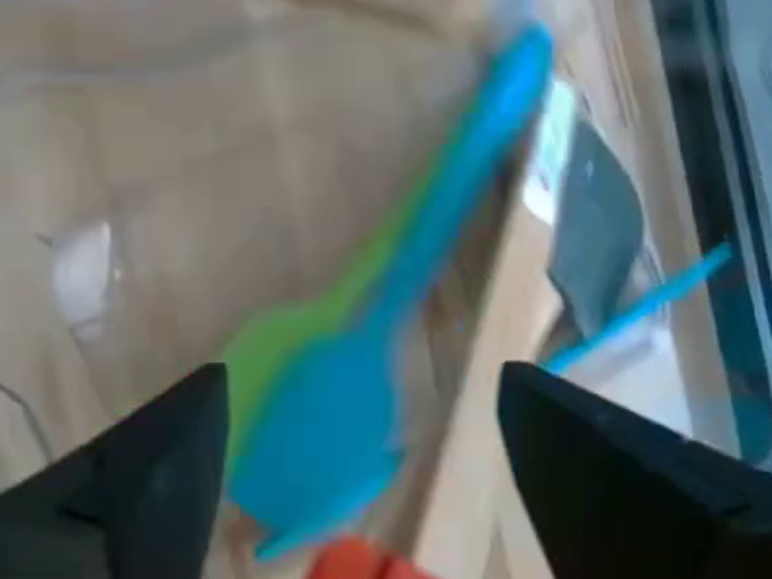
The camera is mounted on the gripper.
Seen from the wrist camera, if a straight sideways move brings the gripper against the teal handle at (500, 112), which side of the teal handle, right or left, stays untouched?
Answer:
Right.
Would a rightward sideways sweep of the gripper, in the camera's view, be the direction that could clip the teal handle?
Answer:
Yes.
